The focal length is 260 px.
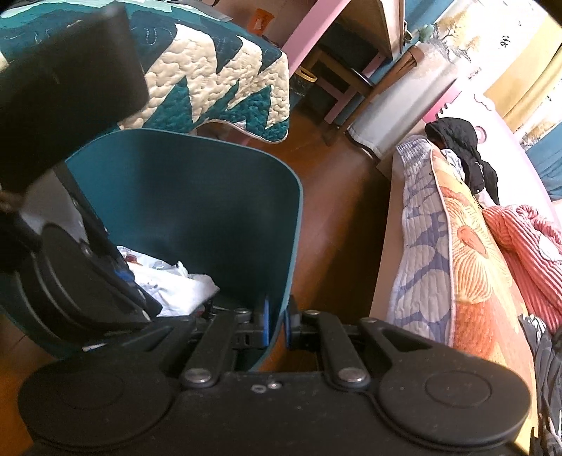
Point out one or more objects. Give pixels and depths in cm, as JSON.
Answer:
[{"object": "wooden floor", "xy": [337, 210], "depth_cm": 94.7}, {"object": "patterned cover", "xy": [439, 253], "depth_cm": 34.7}]

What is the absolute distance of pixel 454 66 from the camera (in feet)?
3.51

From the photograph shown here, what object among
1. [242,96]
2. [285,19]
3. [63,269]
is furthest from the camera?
[285,19]

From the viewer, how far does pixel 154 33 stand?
0.638 ft

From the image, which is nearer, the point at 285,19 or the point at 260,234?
the point at 260,234

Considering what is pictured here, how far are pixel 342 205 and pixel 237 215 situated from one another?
0.82 m

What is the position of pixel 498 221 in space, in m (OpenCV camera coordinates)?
(0.632, -0.047, 0.538)

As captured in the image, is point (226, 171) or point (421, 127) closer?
point (226, 171)

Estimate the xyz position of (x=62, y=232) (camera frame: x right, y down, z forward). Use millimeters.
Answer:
(-87, -2, 81)

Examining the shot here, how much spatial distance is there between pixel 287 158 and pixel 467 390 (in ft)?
3.30

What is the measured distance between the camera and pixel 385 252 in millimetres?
573

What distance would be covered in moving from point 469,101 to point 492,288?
5.010ft

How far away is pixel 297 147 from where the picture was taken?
3.624 ft

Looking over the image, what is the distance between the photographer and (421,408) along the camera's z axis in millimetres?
40

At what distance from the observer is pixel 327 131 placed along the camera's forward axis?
1.46 m

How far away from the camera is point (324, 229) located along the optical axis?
833 millimetres

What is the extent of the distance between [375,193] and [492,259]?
0.98m

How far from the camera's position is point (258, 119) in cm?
57.2
